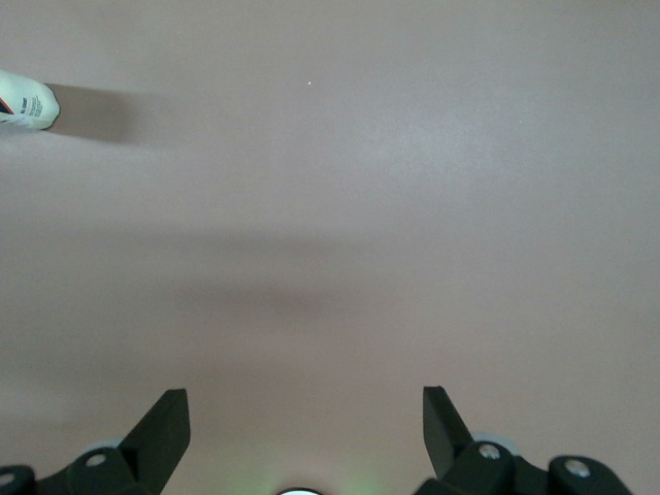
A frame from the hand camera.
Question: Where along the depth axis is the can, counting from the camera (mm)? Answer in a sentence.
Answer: The camera sees the can at a depth of 551 millimeters.

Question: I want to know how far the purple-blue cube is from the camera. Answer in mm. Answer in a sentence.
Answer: I can't answer that: there isn't a purple-blue cube in the photo.

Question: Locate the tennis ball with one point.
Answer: I can't find the tennis ball in this picture.

